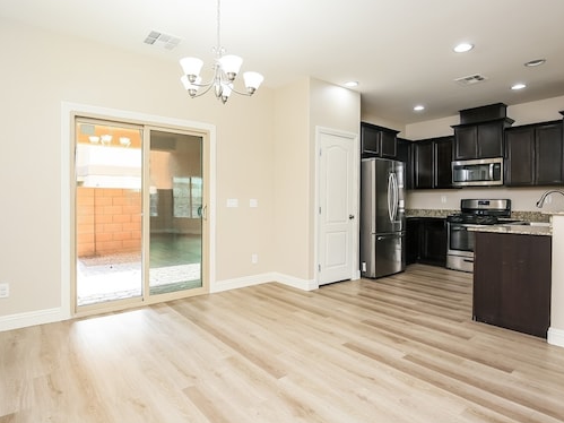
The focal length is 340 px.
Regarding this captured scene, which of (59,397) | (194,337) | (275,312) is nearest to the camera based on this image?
(59,397)

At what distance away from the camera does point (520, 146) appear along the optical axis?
5.57 m

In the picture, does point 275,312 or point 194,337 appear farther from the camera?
point 275,312

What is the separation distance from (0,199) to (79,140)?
0.92m

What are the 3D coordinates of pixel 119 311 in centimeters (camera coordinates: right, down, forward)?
(-177, 108, 360)

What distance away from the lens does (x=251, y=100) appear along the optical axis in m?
4.76

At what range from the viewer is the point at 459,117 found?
21.9 ft

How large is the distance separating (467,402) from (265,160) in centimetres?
370

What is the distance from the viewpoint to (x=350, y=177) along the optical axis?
5.13 metres

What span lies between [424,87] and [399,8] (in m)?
2.36

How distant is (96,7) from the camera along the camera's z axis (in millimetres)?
2806

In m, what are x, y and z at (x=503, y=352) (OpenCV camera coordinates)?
(1.75, 1.11, 2.77)

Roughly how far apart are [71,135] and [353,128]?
147 inches

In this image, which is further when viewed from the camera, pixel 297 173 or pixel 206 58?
pixel 297 173

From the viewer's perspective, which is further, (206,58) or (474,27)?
(206,58)

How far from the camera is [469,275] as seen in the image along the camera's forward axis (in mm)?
5594

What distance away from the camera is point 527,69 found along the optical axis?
4.31 meters

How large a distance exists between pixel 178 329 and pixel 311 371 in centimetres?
139

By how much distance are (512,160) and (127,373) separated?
6.18m

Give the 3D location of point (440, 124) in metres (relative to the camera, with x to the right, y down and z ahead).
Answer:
(3.25, -1.79, 7.04)

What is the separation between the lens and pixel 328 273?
486cm

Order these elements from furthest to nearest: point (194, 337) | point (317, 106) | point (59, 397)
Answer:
point (317, 106) > point (194, 337) > point (59, 397)

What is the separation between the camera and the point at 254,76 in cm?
262
